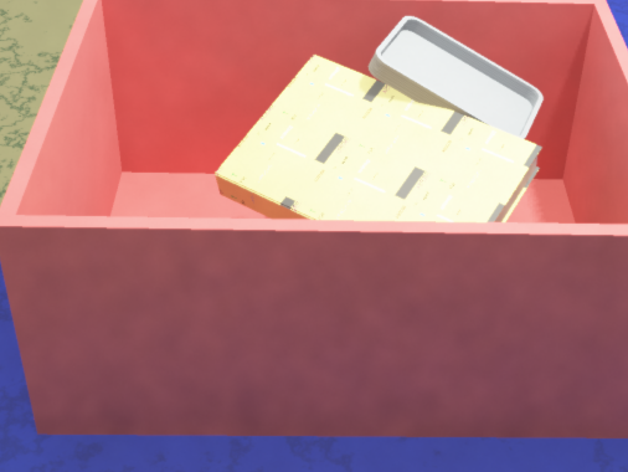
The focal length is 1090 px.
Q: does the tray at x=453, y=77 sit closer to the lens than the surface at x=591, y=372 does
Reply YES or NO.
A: NO.
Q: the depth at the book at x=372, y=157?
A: Roughly 728 millimeters from the viewpoint.
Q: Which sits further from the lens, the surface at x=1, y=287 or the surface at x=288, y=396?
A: The surface at x=1, y=287 is the more distant one.
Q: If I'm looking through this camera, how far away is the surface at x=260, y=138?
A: Looks like 746 millimeters.
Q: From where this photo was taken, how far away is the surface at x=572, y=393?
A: Around 685 millimeters.
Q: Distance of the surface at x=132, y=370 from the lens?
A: 676 millimeters or so.
